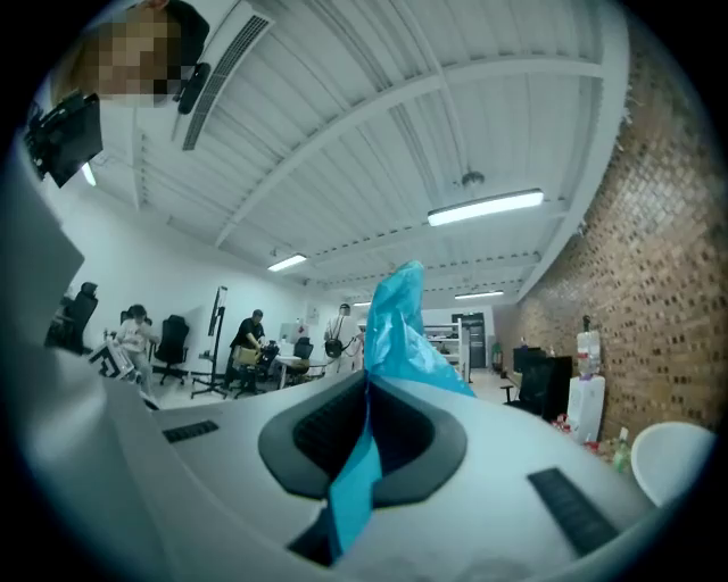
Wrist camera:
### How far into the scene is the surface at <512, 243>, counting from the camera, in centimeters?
Approximately 227.0 cm

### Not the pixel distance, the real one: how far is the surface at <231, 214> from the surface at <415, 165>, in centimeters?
Approximately 273.5 cm

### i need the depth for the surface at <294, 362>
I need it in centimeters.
Approximately 286.9 cm

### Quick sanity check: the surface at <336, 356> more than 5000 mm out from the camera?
No

